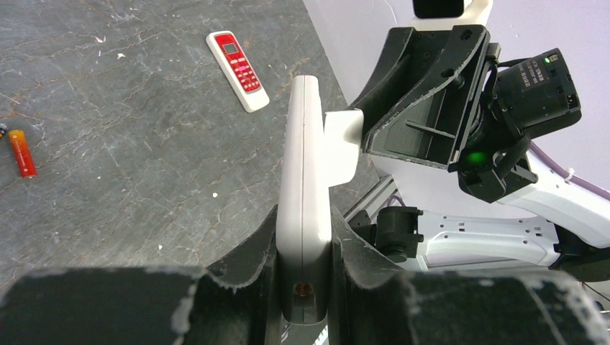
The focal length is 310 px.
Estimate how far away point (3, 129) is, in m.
0.268
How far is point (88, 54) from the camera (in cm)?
34.0
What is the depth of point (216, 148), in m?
0.438
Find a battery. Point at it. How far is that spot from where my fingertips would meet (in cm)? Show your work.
Where the fingertips would meet: pixel (305, 213), depth ≈ 14.9 cm
Battery: pixel (16, 134), depth ≈ 27.0 cm
Ahead = object depth − fingertip depth = 27.0 − 14.9 = 12.1 cm
Right of the fingertips ≈ -25.6 cm
Down from the fingertips ≈ -5.3 cm
Distance = √(ahead² + right² + down²) = √(12.1² + (-25.6)² + (-5.3)²) = 28.8 cm
